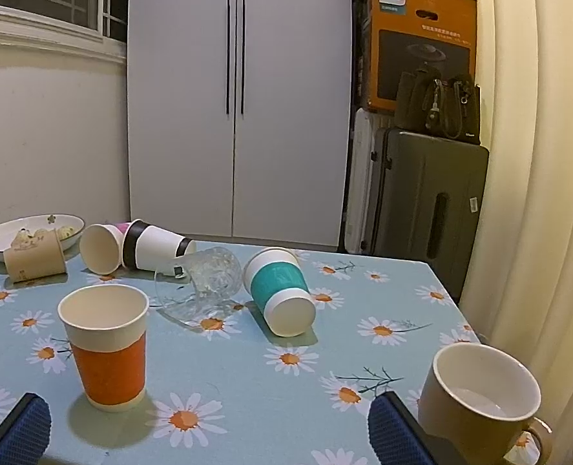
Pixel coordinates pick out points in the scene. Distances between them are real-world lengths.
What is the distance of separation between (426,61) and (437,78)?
213 millimetres

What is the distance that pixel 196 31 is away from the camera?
1597 mm

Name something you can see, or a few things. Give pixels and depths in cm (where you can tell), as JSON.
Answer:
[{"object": "black-banded white cup", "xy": [157, 245], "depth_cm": 53.1}, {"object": "tan cup", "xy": [35, 262], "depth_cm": 47.7}, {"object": "orange-sleeved paper cup", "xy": [108, 348], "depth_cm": 25.7}, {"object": "teal-sleeved cup", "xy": [278, 290], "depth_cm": 42.3}, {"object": "clear glass", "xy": [202, 283]}, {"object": "blue daisy cloth", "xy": [244, 442], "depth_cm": 27.5}]

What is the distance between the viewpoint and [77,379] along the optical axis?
31.3 centimetres

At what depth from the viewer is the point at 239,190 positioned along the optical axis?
1.815m

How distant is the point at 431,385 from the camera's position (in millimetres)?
273

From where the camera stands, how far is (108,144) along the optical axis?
1622mm

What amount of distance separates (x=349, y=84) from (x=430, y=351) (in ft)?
4.821

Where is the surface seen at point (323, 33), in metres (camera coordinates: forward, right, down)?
(1.594, 0.197, -0.877)

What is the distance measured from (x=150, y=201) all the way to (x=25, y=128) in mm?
865

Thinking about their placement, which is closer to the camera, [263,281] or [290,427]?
[290,427]

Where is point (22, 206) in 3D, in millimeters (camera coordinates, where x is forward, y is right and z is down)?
(1033, -802, -107)

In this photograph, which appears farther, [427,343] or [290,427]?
[427,343]

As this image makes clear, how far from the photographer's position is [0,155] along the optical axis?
899 mm

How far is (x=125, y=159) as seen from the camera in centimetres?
180.8

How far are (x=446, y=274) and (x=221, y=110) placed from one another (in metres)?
1.152

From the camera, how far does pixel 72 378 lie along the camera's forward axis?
31.4cm

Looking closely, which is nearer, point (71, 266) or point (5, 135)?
point (71, 266)
